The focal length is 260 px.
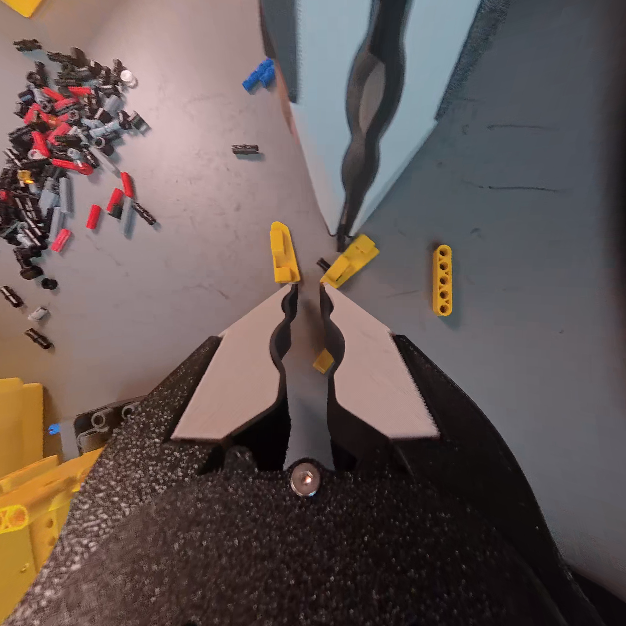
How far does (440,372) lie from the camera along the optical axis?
3.22 inches

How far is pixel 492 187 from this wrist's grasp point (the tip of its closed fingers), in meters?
0.121

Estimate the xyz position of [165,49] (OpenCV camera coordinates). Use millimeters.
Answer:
(-100, -178, 177)

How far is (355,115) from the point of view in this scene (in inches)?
6.67

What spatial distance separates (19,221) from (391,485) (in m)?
0.262

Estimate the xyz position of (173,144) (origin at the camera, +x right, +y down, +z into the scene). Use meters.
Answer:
(-0.092, -0.111, 0.173)

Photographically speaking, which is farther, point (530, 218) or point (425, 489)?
point (530, 218)

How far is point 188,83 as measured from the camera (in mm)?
175

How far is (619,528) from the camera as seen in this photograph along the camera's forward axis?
13.8 centimetres

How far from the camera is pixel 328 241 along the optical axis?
162mm

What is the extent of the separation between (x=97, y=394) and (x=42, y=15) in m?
0.269

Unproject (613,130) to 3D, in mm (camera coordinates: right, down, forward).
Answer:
(172, -105, 150)

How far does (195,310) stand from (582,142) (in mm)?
249

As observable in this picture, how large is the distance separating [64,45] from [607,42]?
349 millimetres

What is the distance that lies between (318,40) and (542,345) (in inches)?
7.02

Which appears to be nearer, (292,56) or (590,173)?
(292,56)

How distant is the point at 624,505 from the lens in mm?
138

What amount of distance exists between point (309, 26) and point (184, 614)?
149mm

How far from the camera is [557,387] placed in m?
0.145

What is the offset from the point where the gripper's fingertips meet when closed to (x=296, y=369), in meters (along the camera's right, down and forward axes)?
(-0.010, 0.049, 0.006)

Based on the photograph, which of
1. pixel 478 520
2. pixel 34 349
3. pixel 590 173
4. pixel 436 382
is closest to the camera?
pixel 478 520

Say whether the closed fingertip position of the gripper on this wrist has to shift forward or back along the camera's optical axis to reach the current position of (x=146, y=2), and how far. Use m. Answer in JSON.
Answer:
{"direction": "forward", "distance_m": 0.028}

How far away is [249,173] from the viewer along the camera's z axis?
0.551 feet

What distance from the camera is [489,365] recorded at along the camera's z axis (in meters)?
0.149

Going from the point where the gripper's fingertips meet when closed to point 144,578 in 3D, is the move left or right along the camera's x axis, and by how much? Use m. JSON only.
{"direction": "left", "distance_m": 0.026}

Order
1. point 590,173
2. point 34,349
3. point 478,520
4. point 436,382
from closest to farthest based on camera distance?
point 478,520 < point 436,382 < point 590,173 < point 34,349

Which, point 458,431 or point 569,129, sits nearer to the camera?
point 458,431
